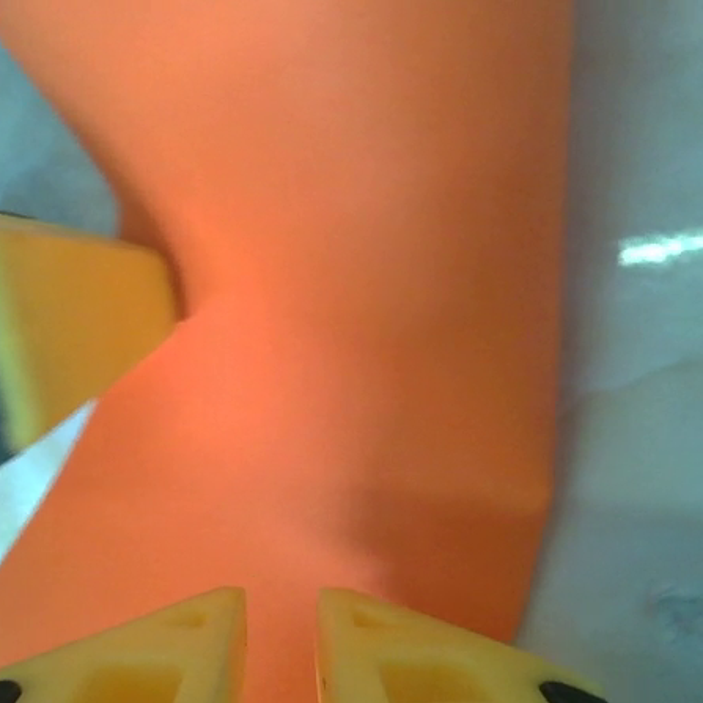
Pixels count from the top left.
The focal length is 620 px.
Please report the distance between the fingertips and the orange paper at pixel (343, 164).
A: 3 cm
B: 7 cm
B: 7 cm

